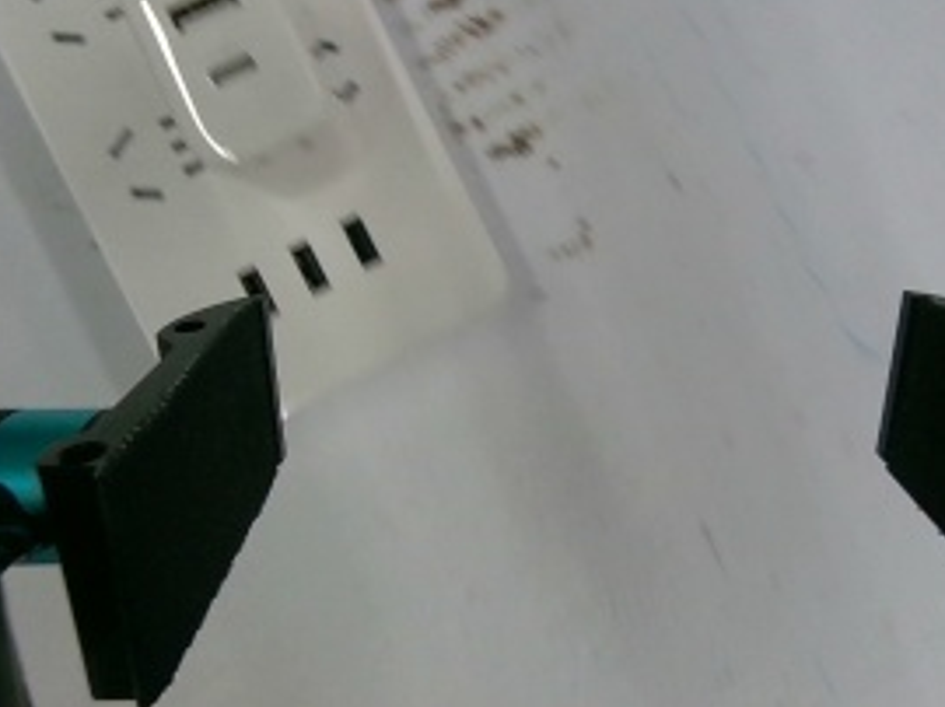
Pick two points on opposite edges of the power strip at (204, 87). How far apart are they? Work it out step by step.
Physical size ≈ 8.5 cm
Edges: (58, 162), (370, 3)
Size in pixels = √((370 - 58)² + (162 - 3)²) = 350 px
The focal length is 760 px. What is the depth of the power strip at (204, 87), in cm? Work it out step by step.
Distance from the camera = focal length × physical size / size in pixels = 760 × 8.5 / 350 = 18.5 cm
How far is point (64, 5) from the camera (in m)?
0.183
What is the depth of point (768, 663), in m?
0.223
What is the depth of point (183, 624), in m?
0.076
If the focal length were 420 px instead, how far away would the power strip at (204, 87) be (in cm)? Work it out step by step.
Distance from the camera = focal length × physical size / size in pixels = 420 × 8.5 / 350 = 10.2 cm
